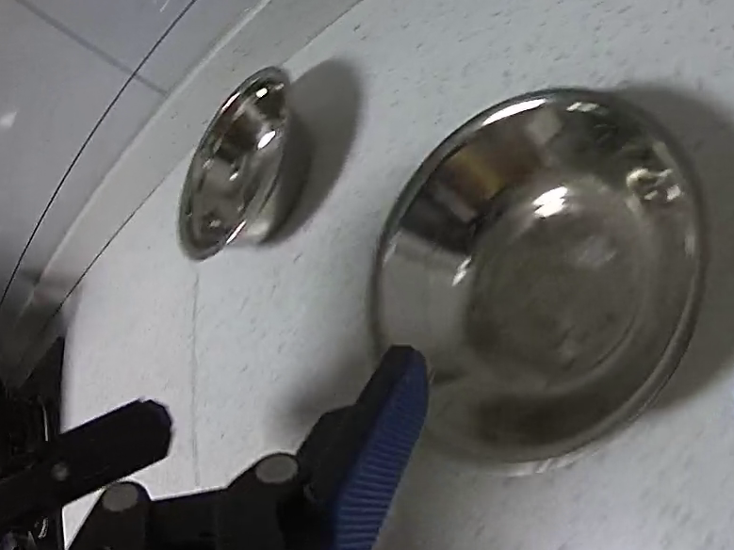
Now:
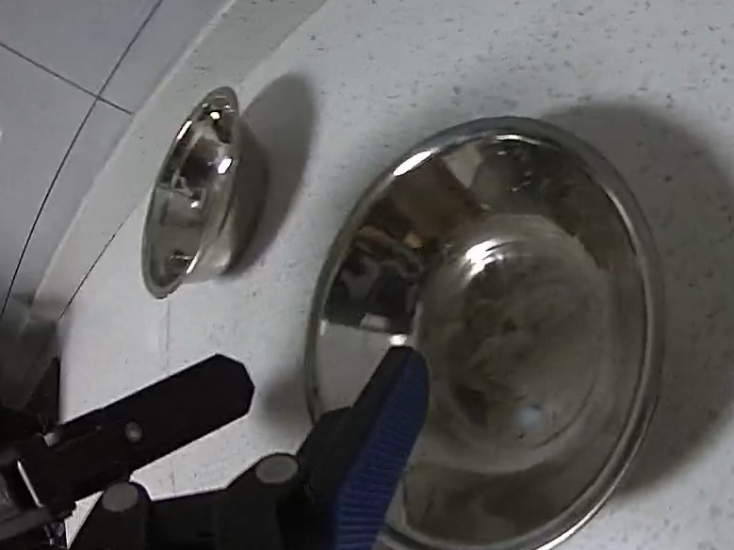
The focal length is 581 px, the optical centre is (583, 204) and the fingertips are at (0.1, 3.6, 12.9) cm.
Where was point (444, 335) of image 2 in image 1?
[497, 280]
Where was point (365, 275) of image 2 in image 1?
[430, 221]
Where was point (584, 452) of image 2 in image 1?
[626, 371]
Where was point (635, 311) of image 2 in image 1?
[673, 250]
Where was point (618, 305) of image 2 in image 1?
[658, 247]
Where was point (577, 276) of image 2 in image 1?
[622, 225]
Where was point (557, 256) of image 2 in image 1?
[605, 208]
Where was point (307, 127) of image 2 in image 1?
[354, 107]
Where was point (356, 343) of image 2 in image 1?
[417, 283]
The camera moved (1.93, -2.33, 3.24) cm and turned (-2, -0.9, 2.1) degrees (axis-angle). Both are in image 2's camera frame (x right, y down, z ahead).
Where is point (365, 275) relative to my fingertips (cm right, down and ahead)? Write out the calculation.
In image 1: (430, 221)
Lens distortion: too large to triangulate
Estimated depth ≈ 19.3 cm
Right of the camera ≈ -7.7 cm
Down from the camera ≈ 2.5 cm
Offset = (right, down, depth) - fingertips = (-7.7, 2.5, 19.3) - (0.1, 3.6, 12.9) = (-7.8, -1.1, 6.4) cm
Between the fingers? no
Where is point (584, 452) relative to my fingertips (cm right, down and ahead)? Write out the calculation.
In image 1: (626, 371)
Lens distortion: too large to triangulate
Estimated depth ≈ 15.1 cm
Right of the camera ≈ 0.0 cm
Down from the camera ≈ 6.9 cm
Offset = (right, down, depth) - fingertips = (0.0, 6.9, 15.1) - (0.1, 3.6, 12.9) = (-0.1, 3.3, 2.2) cm
Between the fingers? no
